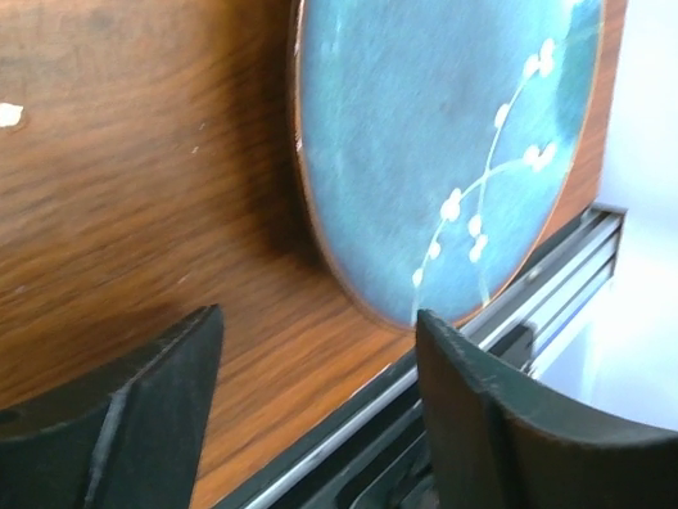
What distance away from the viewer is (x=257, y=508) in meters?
0.222

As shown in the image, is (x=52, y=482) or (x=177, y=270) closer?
(x=52, y=482)

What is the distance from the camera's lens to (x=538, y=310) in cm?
39.5

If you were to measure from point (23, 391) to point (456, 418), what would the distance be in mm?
109

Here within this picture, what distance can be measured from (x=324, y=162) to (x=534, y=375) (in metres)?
0.329

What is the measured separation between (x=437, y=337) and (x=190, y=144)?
0.087 meters

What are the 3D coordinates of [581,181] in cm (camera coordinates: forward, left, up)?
(39.0, -19.1, 5.7)

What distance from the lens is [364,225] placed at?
19.0 cm

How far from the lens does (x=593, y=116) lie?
37.1 cm

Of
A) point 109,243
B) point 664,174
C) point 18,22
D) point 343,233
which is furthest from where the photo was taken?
point 664,174

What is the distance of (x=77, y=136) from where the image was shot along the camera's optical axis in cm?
12.1

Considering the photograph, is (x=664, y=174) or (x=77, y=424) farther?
(x=664, y=174)

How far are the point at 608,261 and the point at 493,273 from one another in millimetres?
299

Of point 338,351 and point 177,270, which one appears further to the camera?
point 338,351

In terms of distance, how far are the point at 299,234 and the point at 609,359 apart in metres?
0.494

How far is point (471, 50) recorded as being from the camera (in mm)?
215

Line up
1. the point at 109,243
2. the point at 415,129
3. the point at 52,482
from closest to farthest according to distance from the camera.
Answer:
the point at 52,482, the point at 109,243, the point at 415,129

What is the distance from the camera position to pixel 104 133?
0.126m

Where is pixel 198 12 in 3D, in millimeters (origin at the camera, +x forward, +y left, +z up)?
(134, 38, 66)

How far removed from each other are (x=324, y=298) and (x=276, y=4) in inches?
4.34

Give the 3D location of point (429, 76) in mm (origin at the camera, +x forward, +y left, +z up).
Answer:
(200, -37, 72)

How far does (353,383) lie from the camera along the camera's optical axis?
0.783ft

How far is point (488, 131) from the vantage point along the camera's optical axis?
9.46 inches
